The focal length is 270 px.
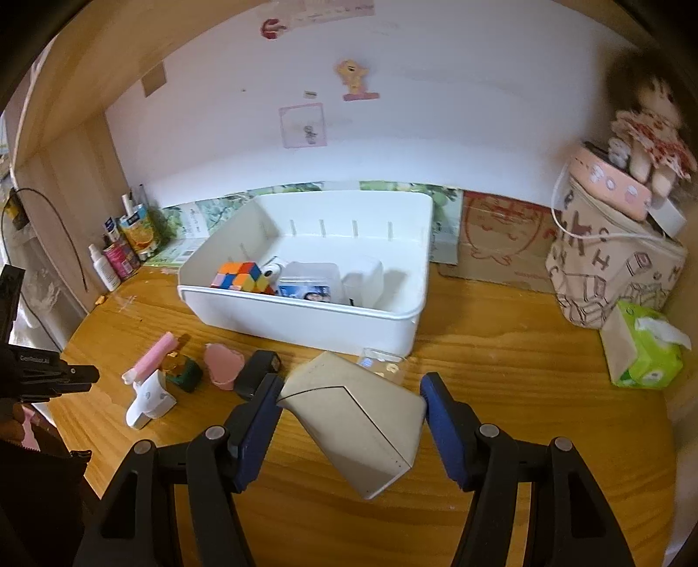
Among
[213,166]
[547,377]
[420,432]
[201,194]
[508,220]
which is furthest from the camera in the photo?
[201,194]

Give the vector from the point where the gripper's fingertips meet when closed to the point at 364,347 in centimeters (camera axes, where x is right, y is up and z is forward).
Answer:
(1.0, -0.3, 13.9)

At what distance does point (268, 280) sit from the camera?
0.35 metres

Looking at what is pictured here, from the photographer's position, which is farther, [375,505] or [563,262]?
[563,262]

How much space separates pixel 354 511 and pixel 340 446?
15.1cm

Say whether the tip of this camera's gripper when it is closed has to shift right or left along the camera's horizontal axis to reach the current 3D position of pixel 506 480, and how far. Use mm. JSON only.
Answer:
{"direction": "right", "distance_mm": 38}

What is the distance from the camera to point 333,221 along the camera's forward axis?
438 millimetres

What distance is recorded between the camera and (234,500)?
7.40 inches

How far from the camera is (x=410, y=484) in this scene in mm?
192

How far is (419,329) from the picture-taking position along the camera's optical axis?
30.8 cm

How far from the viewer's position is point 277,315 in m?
0.26

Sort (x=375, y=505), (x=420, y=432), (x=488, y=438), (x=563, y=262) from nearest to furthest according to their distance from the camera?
(x=488, y=438) → (x=420, y=432) → (x=375, y=505) → (x=563, y=262)

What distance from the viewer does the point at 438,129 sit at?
0.29 metres

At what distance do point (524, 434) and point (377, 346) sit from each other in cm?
17.7

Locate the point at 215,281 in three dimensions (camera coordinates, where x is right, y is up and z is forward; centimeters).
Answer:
(-16.8, 3.3, 29.8)

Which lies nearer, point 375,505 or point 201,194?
point 375,505

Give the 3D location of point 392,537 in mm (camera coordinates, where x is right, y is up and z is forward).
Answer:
(32, -189, 160)

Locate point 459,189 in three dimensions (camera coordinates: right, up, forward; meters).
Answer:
(0.152, 0.171, 0.341)

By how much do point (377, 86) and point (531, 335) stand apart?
0.38 metres

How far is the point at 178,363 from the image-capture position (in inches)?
10.13

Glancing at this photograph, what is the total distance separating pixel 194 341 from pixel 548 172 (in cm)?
56.0

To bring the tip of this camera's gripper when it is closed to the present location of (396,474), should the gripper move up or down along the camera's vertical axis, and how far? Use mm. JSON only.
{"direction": "down", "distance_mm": 23}

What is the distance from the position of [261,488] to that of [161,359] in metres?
0.22

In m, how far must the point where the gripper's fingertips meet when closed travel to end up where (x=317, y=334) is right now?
0.15

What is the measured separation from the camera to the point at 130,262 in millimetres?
494

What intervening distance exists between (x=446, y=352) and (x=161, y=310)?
458mm
